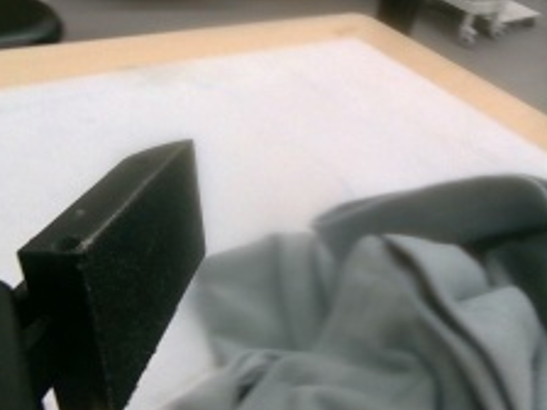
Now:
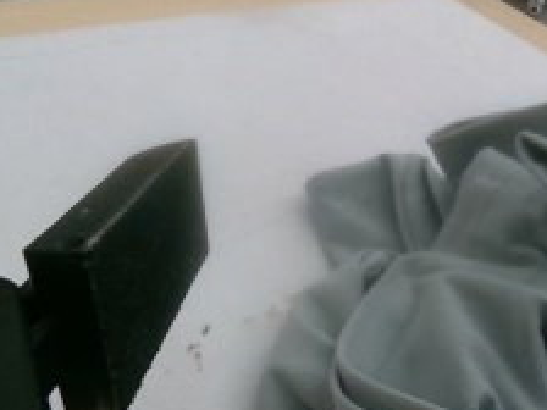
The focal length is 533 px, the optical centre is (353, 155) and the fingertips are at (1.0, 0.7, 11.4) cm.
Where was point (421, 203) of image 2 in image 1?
[309, 290]
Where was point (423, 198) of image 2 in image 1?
[312, 285]
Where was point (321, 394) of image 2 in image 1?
out of view
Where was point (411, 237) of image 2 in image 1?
[299, 328]
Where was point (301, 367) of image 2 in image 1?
out of view
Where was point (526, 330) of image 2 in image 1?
out of view
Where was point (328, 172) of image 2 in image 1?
[216, 255]
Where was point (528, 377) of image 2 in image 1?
out of view
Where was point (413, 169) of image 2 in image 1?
[303, 252]
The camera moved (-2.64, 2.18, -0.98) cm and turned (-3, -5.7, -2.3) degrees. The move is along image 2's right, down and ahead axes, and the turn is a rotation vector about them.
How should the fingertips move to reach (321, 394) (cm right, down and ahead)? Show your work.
Match in image 1: out of view, so can't triangulate
Depth by eye: about 17.6 cm
Right of the camera = (x - centre x) * depth / focal length = (321 - 353) * 17.6 / 533 = -1.1 cm
Down from the camera = (y - centre y) * depth / focal length = (394 - 155) * 17.6 / 533 = 7.9 cm
From the fingertips = (right, down, depth) - fingertips = (-1.1, 7.9, 17.6) - (1.0, 0.7, 11.4) = (-2.1, 7.2, 6.2) cm
Would closing now pinch that exact spot? no
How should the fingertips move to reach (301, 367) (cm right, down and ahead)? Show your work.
Match in image 1: out of view, so can't triangulate
Depth by eye: about 18.6 cm
Right of the camera = (x - centre x) * depth / focal length = (301 - 353) * 18.6 / 533 = -1.8 cm
Down from the camera = (y - centre y) * depth / focal length = (367 - 155) * 18.6 / 533 = 7.4 cm
From the fingertips = (right, down, depth) - fingertips = (-1.8, 7.4, 18.6) - (1.0, 0.7, 11.4) = (-2.8, 6.7, 7.2) cm
Would closing now pinch that exact spot? no
